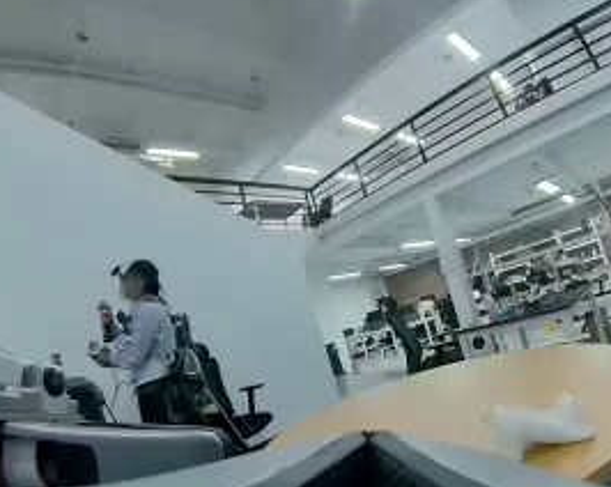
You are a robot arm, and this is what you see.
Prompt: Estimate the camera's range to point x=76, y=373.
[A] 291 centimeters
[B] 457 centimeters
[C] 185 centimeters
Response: [C] 185 centimeters

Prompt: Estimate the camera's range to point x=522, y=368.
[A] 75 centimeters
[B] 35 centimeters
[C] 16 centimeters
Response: [A] 75 centimeters

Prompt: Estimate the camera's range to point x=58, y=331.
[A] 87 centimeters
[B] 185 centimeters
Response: [B] 185 centimeters

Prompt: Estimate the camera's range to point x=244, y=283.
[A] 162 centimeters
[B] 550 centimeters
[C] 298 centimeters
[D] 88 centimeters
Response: [C] 298 centimeters

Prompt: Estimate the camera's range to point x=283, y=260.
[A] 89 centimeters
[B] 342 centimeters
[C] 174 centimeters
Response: [B] 342 centimeters

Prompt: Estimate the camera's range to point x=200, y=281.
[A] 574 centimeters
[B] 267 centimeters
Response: [B] 267 centimeters

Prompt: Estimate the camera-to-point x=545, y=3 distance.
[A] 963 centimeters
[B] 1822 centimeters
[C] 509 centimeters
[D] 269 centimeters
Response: [D] 269 centimeters

